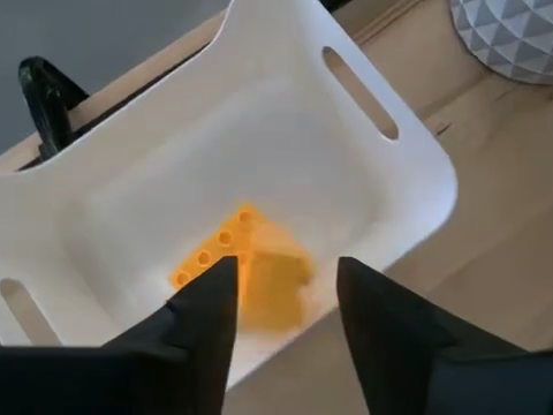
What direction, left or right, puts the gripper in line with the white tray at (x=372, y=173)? For the white tray at (x=372, y=173), it's right.
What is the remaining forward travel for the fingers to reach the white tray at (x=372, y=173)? The white tray at (x=372, y=173): 129 mm.
